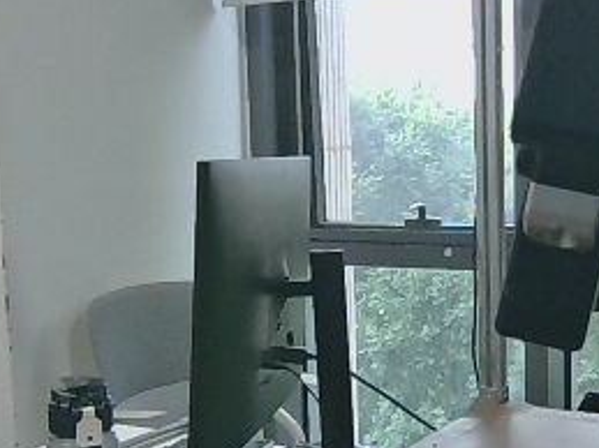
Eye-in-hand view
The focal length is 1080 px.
From the camera, how far is the surface at <227, 340> in metres? A rough figure will do. Just the number. 1.1
From the viewpoint of this shot, is the surface at <255, 312> under 0.7 metres away? No.
Can you measure the surface at <227, 340> to the surface at <33, 121> in metres? A rough figure will do. Just the number. 1.4
What's the range from the camera to the surface at <577, 426> in metres? A rough figure will do. Just the number. 1.3
